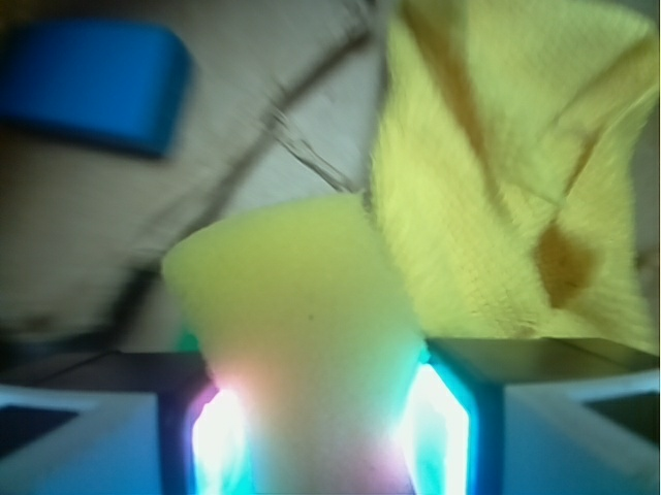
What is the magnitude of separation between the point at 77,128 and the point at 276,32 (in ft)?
0.195

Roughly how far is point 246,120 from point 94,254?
0.186ft

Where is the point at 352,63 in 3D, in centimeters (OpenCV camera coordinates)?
(1.1, -5.3, 9.4)

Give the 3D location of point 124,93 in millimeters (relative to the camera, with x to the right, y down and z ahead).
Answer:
(-47, -40, 81)

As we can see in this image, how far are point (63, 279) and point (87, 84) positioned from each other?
0.176ft

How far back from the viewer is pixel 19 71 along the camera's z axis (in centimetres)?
8.3

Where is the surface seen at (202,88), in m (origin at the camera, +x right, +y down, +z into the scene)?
(-0.032, -0.047, 0.095)

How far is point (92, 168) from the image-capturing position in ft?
0.310

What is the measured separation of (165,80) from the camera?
0.085m

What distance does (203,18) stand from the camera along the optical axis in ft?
0.313

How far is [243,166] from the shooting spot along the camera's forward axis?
0.308 feet

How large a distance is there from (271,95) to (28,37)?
0.070 m

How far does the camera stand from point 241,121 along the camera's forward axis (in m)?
0.094

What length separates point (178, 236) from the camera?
0.092m

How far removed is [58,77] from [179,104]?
31 millimetres

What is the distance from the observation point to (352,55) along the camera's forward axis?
94 millimetres

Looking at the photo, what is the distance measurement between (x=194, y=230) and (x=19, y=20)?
9.3 cm

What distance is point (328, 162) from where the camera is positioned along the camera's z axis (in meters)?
0.094
